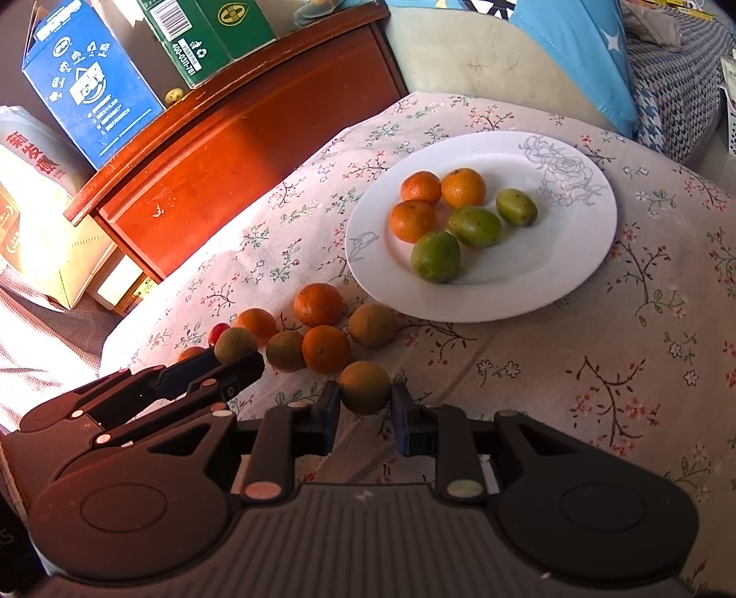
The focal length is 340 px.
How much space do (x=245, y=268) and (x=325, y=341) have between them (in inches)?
6.63

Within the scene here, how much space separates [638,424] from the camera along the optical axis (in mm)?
118

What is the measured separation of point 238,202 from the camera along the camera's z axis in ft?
1.358

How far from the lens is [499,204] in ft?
0.684

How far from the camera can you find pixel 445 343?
19.2cm

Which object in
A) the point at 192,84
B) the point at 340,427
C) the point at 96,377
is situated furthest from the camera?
the point at 96,377

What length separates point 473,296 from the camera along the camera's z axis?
18.9 cm

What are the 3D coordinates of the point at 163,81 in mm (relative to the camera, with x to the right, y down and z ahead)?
(-318, -365, 387)

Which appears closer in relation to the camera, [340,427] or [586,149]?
[340,427]

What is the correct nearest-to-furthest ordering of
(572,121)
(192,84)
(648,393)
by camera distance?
(648,393)
(572,121)
(192,84)

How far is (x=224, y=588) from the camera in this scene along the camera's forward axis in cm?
3.2

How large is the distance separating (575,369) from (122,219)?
18.72 inches

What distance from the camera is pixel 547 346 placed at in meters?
0.164

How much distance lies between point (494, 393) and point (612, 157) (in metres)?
0.223

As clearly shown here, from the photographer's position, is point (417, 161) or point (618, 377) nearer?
point (618, 377)

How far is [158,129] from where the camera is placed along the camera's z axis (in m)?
0.296

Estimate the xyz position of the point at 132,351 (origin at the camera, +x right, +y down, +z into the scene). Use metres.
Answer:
(-0.268, 0.049, 0.333)

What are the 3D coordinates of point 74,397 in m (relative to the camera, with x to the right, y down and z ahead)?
(-0.164, 0.050, 0.138)

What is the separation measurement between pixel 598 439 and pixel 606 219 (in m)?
0.134

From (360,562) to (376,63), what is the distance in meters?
0.516

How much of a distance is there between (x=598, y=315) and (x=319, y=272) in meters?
0.207

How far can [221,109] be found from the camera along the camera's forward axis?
333 mm

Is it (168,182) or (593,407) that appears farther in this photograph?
(168,182)
